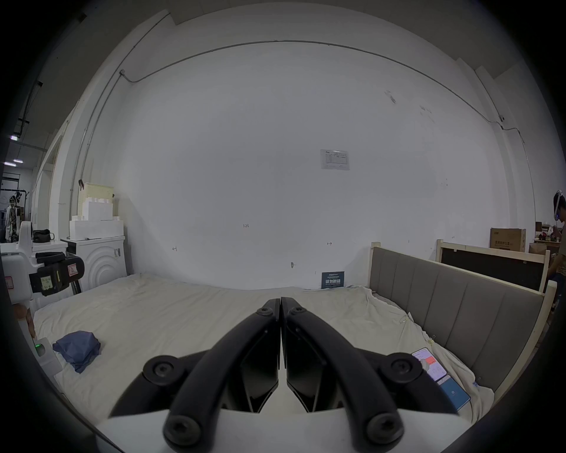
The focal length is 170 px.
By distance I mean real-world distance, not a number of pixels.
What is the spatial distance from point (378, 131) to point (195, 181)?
5.346 ft

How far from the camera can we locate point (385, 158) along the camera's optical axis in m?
1.173

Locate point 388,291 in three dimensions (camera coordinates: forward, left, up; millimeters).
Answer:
(802, -613, -375)

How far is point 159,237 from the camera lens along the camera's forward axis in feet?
4.024

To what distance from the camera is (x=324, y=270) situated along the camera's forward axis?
1.204 meters

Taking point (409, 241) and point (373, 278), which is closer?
point (373, 278)

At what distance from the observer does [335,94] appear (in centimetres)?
116.8

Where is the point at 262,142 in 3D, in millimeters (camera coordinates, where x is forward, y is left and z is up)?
(1195, 163, 660)

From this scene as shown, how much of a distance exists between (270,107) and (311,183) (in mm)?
763

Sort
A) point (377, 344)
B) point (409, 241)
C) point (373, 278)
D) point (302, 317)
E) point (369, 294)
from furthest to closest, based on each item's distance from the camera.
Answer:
point (409, 241), point (373, 278), point (369, 294), point (377, 344), point (302, 317)

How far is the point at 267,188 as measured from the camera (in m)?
1.202

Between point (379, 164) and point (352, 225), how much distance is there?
0.572 metres

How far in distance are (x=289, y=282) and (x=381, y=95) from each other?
1.989 metres

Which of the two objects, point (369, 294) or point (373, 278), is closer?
point (369, 294)

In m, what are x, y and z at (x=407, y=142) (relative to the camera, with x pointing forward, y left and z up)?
(1.157, -1.167, 0.798)

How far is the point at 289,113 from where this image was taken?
1.184m

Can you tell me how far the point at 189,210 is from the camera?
3.989 ft

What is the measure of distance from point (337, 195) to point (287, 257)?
1.951 feet

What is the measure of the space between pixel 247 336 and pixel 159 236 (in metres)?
1.592

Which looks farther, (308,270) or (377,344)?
(308,270)

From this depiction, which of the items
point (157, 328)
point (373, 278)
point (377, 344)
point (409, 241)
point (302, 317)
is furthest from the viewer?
point (409, 241)

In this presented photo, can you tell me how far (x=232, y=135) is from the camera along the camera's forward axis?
1198 mm

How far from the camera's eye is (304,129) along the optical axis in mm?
1185
